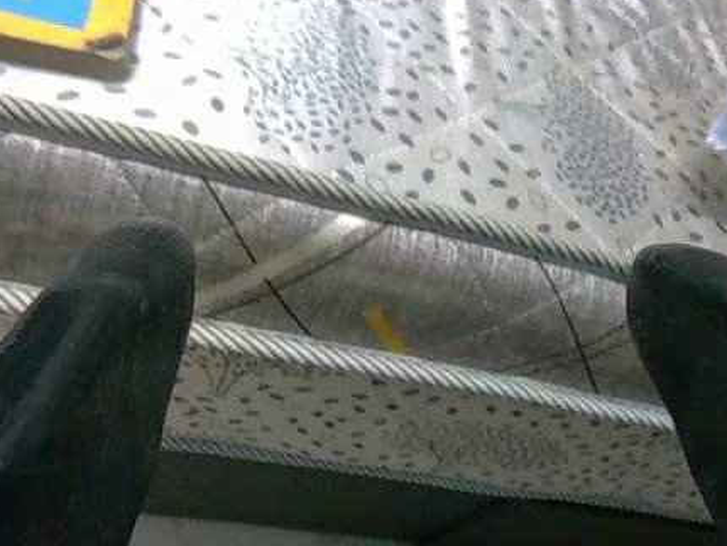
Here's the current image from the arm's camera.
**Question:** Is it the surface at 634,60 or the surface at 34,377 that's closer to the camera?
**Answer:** the surface at 34,377

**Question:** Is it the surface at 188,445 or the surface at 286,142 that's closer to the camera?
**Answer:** the surface at 286,142

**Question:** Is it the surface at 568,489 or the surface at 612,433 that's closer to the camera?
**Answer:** the surface at 612,433

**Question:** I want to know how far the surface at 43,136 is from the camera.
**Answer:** 238 millimeters

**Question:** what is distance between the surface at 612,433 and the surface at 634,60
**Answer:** 225 millimeters

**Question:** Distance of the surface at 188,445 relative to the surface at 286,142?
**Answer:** 193 millimeters

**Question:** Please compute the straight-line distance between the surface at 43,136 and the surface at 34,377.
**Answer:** 202 millimeters

